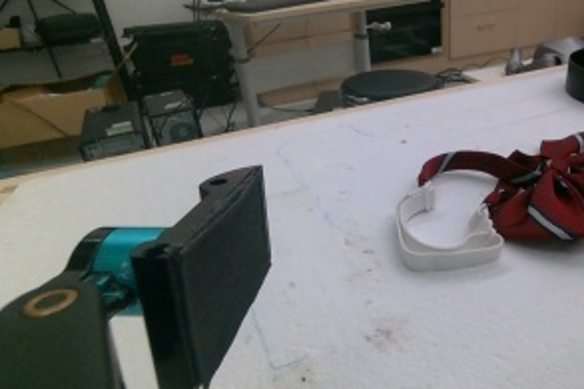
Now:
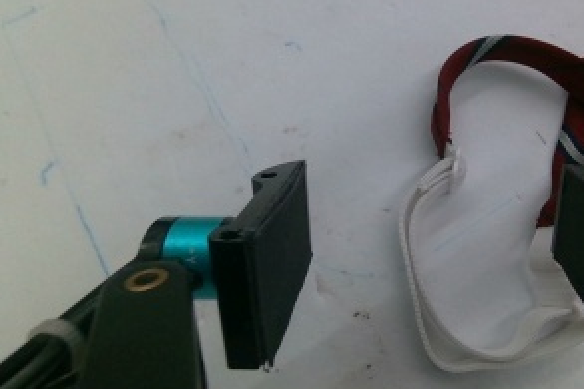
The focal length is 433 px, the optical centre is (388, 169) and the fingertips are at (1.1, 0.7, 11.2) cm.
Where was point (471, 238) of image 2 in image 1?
[438, 225]
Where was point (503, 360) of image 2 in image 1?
[447, 249]
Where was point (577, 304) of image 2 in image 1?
[492, 230]
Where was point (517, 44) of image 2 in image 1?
[465, 156]
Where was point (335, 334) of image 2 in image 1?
[352, 258]
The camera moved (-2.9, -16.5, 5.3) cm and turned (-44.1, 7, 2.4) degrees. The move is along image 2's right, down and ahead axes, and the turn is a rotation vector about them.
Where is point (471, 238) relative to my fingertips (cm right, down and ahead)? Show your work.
In image 1: (438, 225)
Lens distortion: small
Corrected for the turn = (438, 225) rotated by (44.1, -7, -2.4) degrees = (382, -155)
Shift in y = -155 - 238 = -393 px
Pixels from centre = -155 - 169 = -324 px
Depth = (focal length * move down - pixels from centre * move ahead) / shift = (433 * (-16.5) - (-324) * 5.3) / (-393) = (-7144.5 - (-1717.2)) / (-393) = -5427.3 / (-393) = 13.8 cm
Right of the camera = (x - centre x) * depth / focal length = (471 - 388) * 13.8 / 433 = 2.6 cm
Down from the camera = (y - centre y) * depth / focal length = (238 - 169) * 13.8 / 433 = 2.2 cm
Offset = (right, down, depth) - fingertips = (2.6, 2.2, 13.8) - (1.1, 0.7, 11.2) = (1.5, 1.5, 2.6) cm
Between the fingers? no
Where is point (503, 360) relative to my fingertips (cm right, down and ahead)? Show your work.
In image 1: (447, 249)
Lens distortion: small
Corrected for the turn = (447, 249) rotated by (44.1, -7, -2.4) degrees = (392, -120)
Shift in y = -120 - 360 = -480 px
Pixels from centre = -120 - 169 = -289 px
Depth = (focal length * move down - pixels from centre * move ahead) / shift = (433 * (-16.5) - (-289) * 5.3) / (-480) = (-7144.5 - (-1531.7)) / (-480) = -5612.8 / (-480) = 11.7 cm
Right of the camera = (x - centre x) * depth / focal length = (503 - 388) * 11.7 / 433 = 3.1 cm
Down from the camera = (y - centre y) * depth / focal length = (360 - 169) * 11.7 / 433 = 5.2 cm
Offset = (right, down, depth) - fingertips = (3.1, 5.2, 11.7) - (1.1, 0.7, 11.2) = (2.0, 4.5, 0.5) cm
Between the fingers? no
